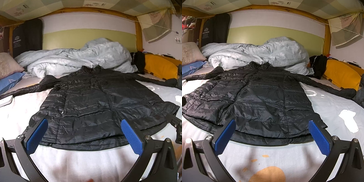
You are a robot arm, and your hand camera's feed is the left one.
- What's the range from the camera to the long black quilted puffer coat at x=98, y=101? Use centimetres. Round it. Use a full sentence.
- The distance between the lens and the long black quilted puffer coat at x=98, y=101 is 32 cm.
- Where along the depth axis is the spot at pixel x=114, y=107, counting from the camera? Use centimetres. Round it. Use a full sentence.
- The spot at pixel x=114, y=107 has a depth from the camera of 29 cm.
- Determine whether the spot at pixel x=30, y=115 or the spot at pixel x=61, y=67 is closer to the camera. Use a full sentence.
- Looking at the spot at pixel x=30, y=115 and the spot at pixel x=61, y=67, what sits nearer the lens is the spot at pixel x=30, y=115.
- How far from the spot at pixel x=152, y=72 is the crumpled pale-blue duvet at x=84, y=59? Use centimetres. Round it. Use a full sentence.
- The distance from the crumpled pale-blue duvet at x=84, y=59 to the spot at pixel x=152, y=72 is 79 cm.
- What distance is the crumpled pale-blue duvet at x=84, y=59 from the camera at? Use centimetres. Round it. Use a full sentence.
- The depth at the crumpled pale-blue duvet at x=84, y=59 is 82 cm.
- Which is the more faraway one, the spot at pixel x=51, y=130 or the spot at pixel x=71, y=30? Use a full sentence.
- Given the spot at pixel x=51, y=130 and the spot at pixel x=71, y=30, the farther one from the lens is the spot at pixel x=71, y=30.
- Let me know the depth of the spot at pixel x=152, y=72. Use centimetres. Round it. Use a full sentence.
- The spot at pixel x=152, y=72 appears at a camera distance of 80 cm.
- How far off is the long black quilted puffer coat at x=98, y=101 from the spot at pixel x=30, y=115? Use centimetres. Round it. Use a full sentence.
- The direct distance between the spot at pixel x=30, y=115 and the long black quilted puffer coat at x=98, y=101 works out to 27 cm.
